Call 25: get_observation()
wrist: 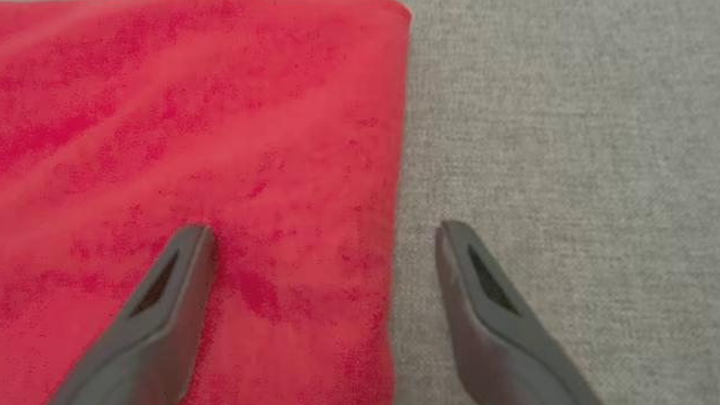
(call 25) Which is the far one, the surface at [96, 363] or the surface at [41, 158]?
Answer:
the surface at [41, 158]
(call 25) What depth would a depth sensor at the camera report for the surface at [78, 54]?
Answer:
13.6 centimeters
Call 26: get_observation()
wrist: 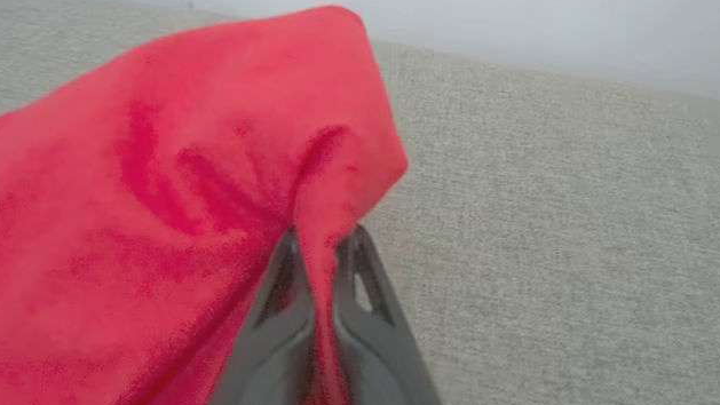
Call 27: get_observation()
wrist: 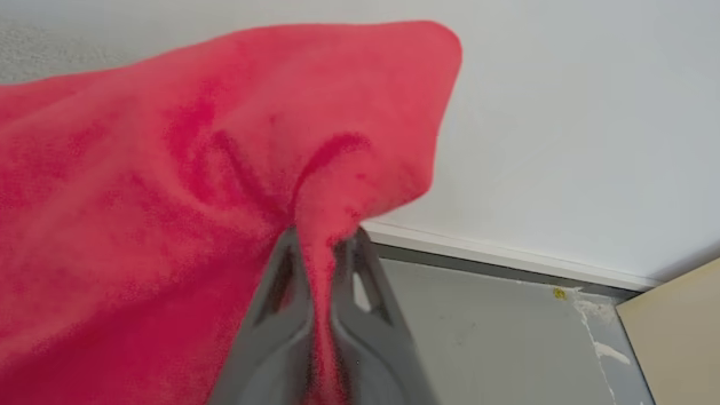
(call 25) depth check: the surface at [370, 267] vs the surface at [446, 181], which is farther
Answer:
the surface at [446, 181]
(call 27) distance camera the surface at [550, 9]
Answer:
43.7 centimeters
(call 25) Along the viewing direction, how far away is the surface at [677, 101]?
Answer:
14.0 centimeters
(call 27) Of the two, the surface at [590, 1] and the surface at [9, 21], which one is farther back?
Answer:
the surface at [590, 1]
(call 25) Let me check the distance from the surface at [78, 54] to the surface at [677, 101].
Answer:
14.8 centimeters
